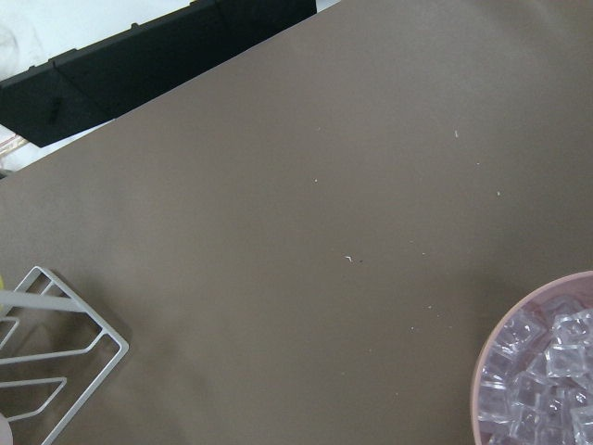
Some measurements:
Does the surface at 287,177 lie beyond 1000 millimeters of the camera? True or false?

False.

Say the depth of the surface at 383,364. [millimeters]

~388 millimeters.

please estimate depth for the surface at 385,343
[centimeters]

~39 centimeters.

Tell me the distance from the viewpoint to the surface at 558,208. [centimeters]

~40 centimeters.

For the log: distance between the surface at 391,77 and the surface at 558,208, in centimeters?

~21 centimeters.

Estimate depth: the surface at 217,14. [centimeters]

~46 centimeters.

